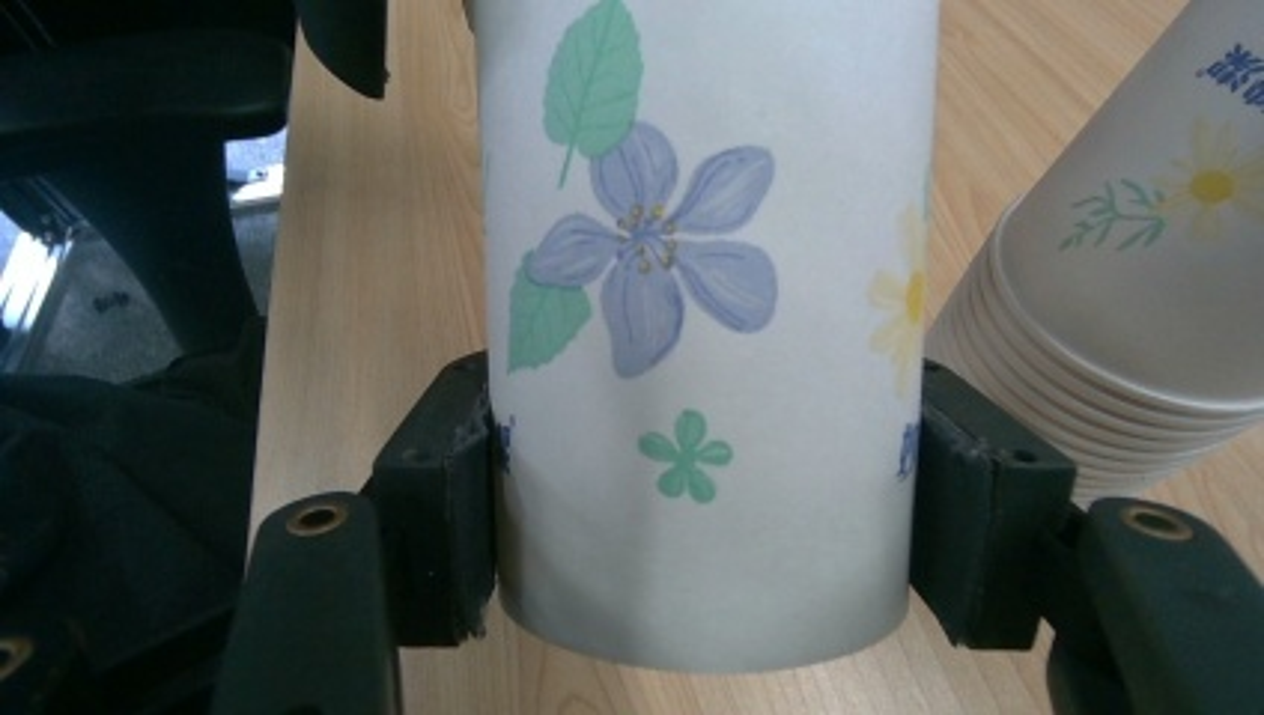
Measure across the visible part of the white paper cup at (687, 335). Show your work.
True size ≈ 5.0 cm
Edge pixels: (490, 335), (919, 335)
Apparent size = 919 − 490 = 429 px
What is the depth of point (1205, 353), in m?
0.126
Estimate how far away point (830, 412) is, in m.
0.070
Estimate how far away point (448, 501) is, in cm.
7.0
